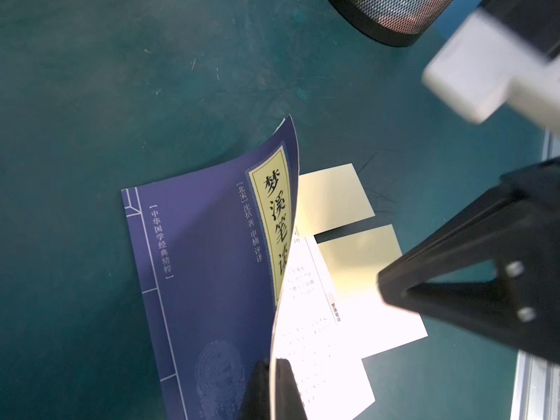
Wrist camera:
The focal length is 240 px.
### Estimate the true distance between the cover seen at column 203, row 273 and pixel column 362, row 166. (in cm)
17.4

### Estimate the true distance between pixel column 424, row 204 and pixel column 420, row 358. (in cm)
13.7

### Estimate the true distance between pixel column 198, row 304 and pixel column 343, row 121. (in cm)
20.9

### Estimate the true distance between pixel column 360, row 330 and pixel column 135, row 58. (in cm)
26.9

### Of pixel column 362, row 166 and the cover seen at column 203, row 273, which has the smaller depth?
cover seen at column 203, row 273

